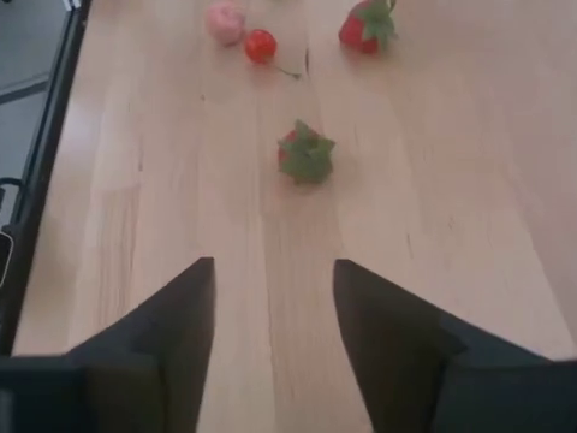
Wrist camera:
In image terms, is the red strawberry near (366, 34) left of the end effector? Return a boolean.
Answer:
false
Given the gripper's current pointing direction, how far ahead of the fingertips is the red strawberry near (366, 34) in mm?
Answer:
196 mm
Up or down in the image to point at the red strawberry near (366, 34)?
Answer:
up
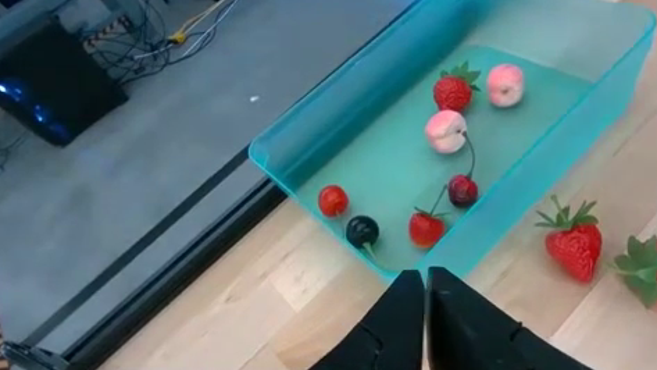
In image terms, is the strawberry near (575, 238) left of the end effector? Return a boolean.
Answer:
false
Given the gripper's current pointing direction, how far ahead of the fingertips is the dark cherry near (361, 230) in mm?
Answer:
212 mm
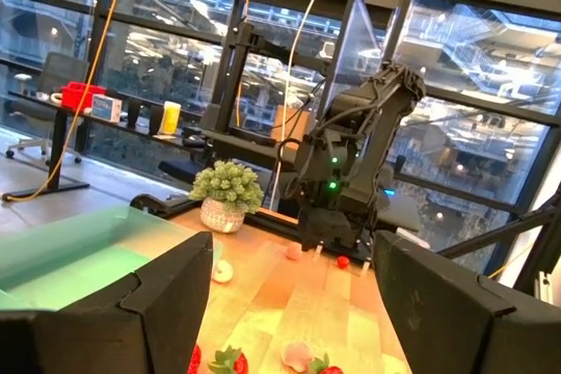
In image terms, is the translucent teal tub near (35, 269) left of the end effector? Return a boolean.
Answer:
true
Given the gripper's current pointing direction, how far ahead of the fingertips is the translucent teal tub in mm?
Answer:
250 mm
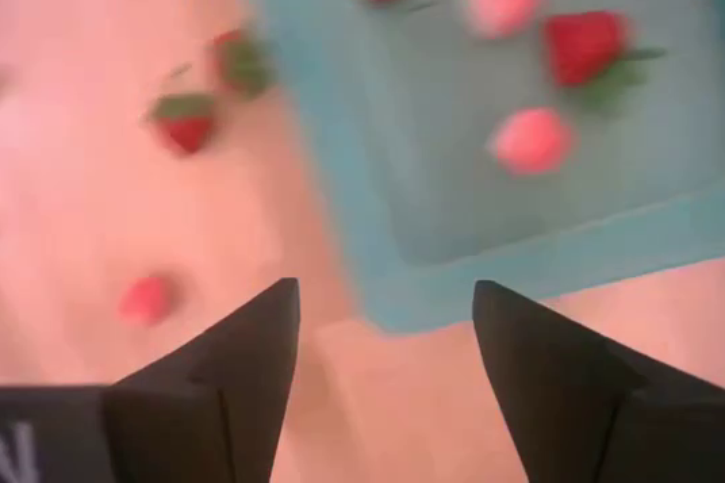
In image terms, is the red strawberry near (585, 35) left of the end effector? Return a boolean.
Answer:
false
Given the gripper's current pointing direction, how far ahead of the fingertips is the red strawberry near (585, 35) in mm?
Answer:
108 mm
